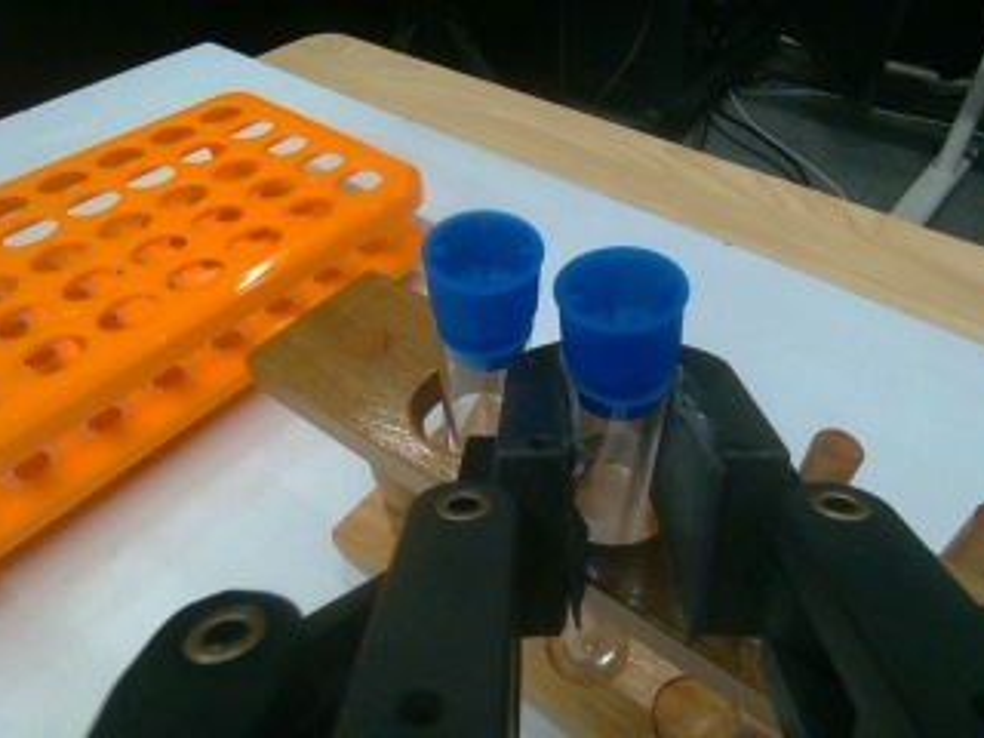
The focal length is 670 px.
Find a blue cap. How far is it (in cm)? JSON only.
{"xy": [622, 284], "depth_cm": 7.0}
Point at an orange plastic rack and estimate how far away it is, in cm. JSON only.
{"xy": [96, 284], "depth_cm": 21.1}
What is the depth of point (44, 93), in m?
0.962
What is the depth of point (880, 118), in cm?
169.7
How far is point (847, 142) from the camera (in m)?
1.617
